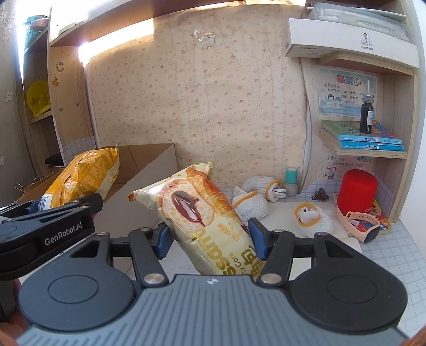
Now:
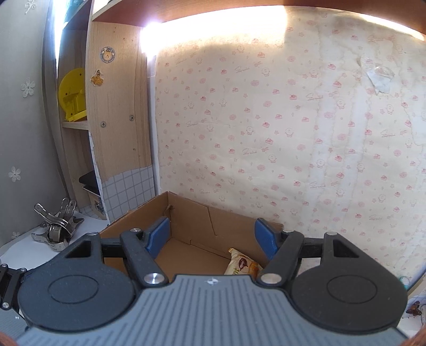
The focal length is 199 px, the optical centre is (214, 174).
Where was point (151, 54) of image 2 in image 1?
[85, 63]
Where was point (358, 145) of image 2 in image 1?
[202, 80]
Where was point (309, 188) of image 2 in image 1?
[181, 114]
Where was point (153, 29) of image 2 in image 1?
[85, 46]
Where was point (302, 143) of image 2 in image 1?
[170, 89]
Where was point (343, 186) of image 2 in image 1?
[201, 107]
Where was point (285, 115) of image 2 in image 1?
[159, 78]
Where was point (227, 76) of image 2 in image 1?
[128, 66]
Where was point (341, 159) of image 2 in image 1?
[194, 91]
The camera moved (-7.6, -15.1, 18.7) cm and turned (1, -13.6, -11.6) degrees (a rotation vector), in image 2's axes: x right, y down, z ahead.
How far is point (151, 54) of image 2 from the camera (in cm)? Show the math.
Match in image 1: (85, 63)
Lens distortion: too large to triangulate
Depth by eye ~ 32.4 cm
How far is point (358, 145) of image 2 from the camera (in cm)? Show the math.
Match in image 1: (202, 80)
Lens distortion: too large to triangulate
Depth by eye ~ 20.2 cm
